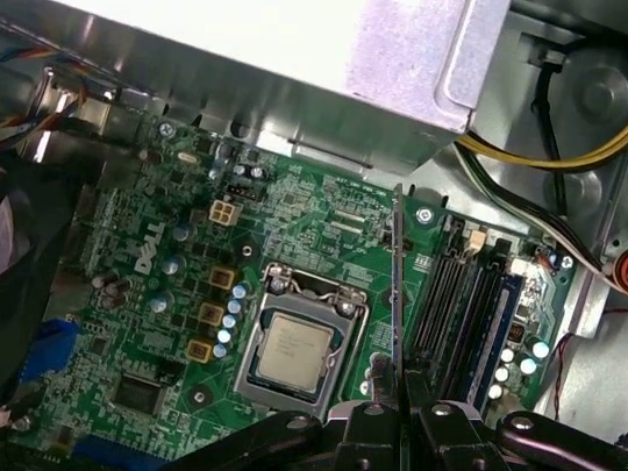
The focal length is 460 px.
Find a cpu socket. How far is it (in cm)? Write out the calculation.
Position in the image: (308, 328)
Endpoints: (252, 329), (354, 356)
Size in pixels = sqrt((354 - 252)^2 + (356 - 329)^2) = 106 px
True size: about 5.0 cm
Distance = focal length * true size / size in pixels = 460 * 5.0 / 106 = 21.7 cm
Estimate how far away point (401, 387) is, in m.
0.121
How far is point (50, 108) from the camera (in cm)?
18.9
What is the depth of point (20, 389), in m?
0.207
